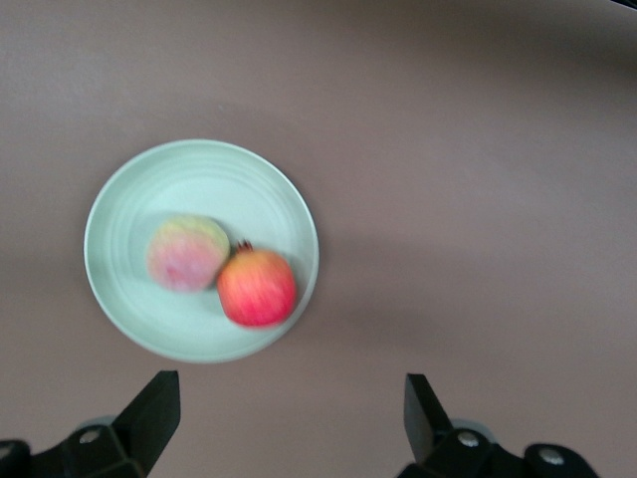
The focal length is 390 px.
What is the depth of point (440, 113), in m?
0.420
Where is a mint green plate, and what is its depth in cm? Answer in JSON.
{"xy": [215, 179], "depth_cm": 39.3}
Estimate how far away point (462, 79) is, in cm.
41.7
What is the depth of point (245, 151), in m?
0.371
